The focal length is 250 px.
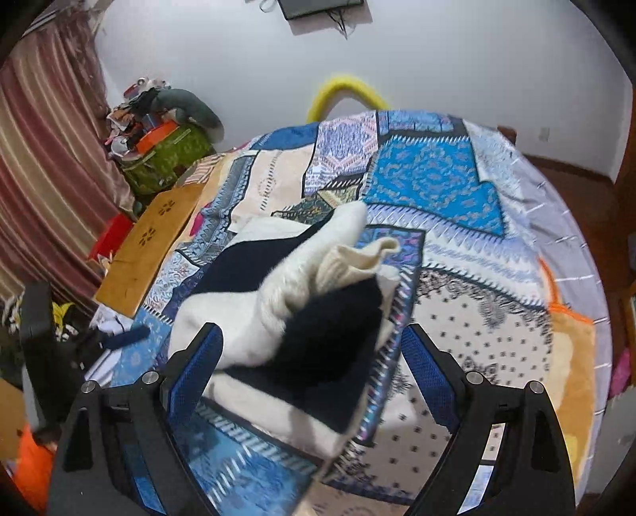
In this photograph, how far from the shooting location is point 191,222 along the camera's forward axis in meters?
0.607

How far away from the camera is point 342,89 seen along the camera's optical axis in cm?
108.8

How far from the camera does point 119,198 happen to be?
1346 millimetres

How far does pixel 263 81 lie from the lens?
3.708ft

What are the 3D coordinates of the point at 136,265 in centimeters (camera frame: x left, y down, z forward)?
(54.0, 0.5, 62.1)

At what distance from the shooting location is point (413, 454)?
0.155 meters

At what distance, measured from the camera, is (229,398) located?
21.6cm

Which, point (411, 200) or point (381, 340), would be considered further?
point (411, 200)

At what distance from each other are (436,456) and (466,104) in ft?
4.949

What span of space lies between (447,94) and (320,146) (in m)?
1.006

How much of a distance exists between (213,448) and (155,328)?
29.6cm

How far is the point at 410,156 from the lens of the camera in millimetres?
457

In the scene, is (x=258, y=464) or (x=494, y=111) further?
(x=494, y=111)

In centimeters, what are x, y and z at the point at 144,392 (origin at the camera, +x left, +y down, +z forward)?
(5.5, 4.2, 5.8)

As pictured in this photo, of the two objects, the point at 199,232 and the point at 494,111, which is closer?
the point at 199,232

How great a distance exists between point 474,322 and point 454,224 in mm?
158

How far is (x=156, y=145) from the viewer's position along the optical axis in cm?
112.4

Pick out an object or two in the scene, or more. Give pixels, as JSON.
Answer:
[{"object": "garment", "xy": [302, 318]}, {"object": "yellow hoop", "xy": [346, 95]}]
